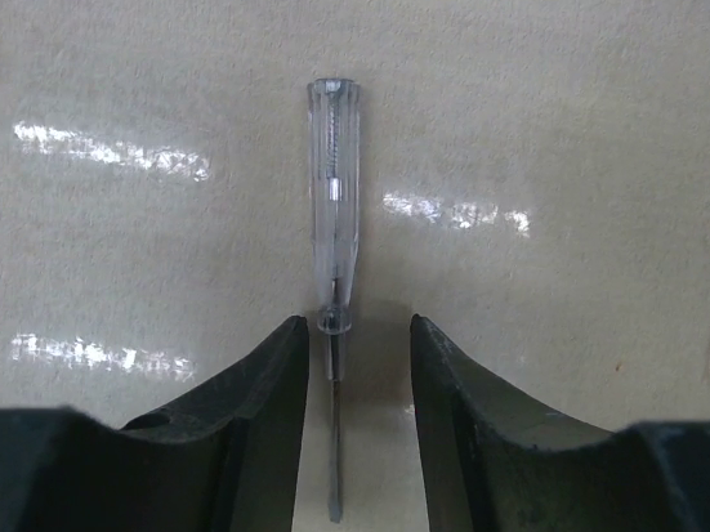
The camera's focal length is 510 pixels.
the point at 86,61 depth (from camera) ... 14.1 centimeters
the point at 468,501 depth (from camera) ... 6.4 centimeters
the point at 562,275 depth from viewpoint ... 15.7 centimeters
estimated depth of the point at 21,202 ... 14.6 centimeters
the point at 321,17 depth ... 14.2 centimeters
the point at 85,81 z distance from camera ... 14.2 centimeters
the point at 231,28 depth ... 14.2 centimeters
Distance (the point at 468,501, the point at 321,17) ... 12.9 centimeters
